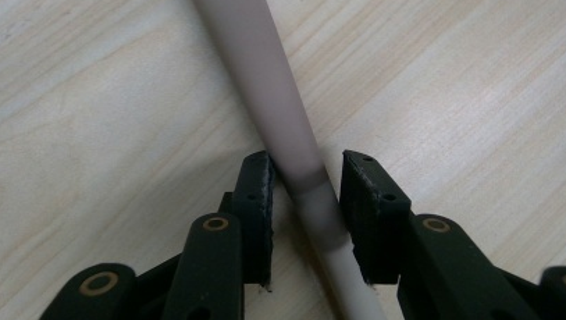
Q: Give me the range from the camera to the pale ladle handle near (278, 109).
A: Around 8.6 centimetres.
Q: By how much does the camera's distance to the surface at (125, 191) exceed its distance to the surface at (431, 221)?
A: My estimate is 3.7 centimetres.
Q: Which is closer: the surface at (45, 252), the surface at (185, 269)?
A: The surface at (185, 269) is nearer.
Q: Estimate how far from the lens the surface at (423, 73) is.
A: Maybe 11.8 centimetres.
